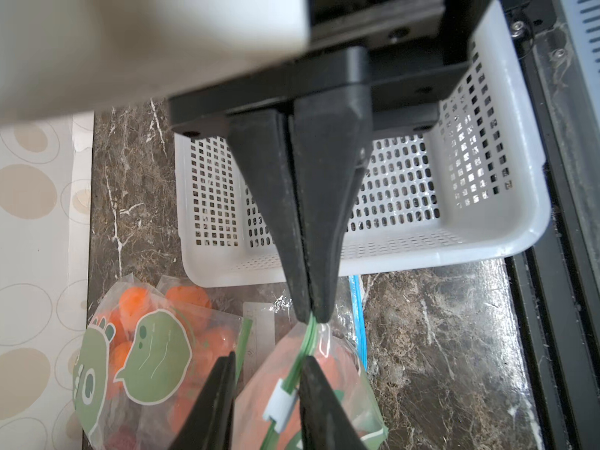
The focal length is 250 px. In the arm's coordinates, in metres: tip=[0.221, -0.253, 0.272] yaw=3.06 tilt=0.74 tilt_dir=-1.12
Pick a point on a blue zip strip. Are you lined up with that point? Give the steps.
Blue zip strip: pixel (357, 316)
Spot straight below the gripper: (350, 292)
Gap right in the picture: about 0.007 m
Gap up in the picture: about -0.027 m
Picture right, in the arm's axes = (cos(yaw), sin(yaw)) = (cos(3.06), sin(3.06)) = (-0.997, 0.082)
Picture up, in the arm's axes = (-sin(yaw), cos(yaw)) = (-0.082, -0.997)
Move = gap right * picture right + gap up * picture up = 0.007 * (-0.997, 0.082) + (-0.027) * (-0.082, -0.997) = (-0.005, 0.027) m
Target = tip + move = (0.221, -0.253) + (-0.005, 0.027) = (0.216, -0.226) m
Length of the move = sqrt((-0.005)^2 + 0.027^2) = 0.027 m
Lined up (within 0.02 m)? 0.027 >= 0.02, so no
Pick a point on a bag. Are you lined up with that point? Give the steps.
Bag: pixel (154, 342)
Spot straight below the gripper: (350, 292)
Gap right in the picture: about -0.248 m
Gap up in the picture: about -0.062 m
Picture right, in the arm's axes = (cos(yaw), sin(yaw)) = (cos(3.06), sin(3.06)) = (-0.997, 0.082)
Picture up, in the arm's axes = (-sin(yaw), cos(yaw)) = (-0.082, -0.997)
Move = gap right * picture right + gap up * picture up = -0.248 * (-0.997, 0.082) + (-0.062) * (-0.082, -0.997) = (0.252, 0.041) m
Target = tip + move = (0.221, -0.253) + (0.252, 0.041) = (0.473, -0.212) m
Length of the move = sqrt(0.252^2 + 0.041^2) = 0.255 m
Lined up (within 0.02 m)? 0.255 >= 0.02, so no
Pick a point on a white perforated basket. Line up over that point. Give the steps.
White perforated basket: pixel (452, 202)
Spot straight below the gripper: (350, 292)
Gap right in the picture: about 0.117 m
Gap up in the picture: about 0.099 m
Picture right, in the arm's axes = (cos(yaw), sin(yaw)) = (cos(3.06), sin(3.06)) = (-0.997, 0.082)
Picture up, in the arm's axes = (-sin(yaw), cos(yaw)) = (-0.082, -0.997)
Move = gap right * picture right + gap up * picture up = 0.117 * (-0.997, 0.082) + 0.099 * (-0.082, -0.997) = (-0.125, -0.089) m
Target = tip + move = (0.221, -0.253) + (-0.125, -0.089) = (0.096, -0.342) m
Length of the move = sqrt((-0.125)^2 + (-0.089)^2) = 0.153 m
Already lined up (within 0.02 m)? 0.153 >= 0.02, so no
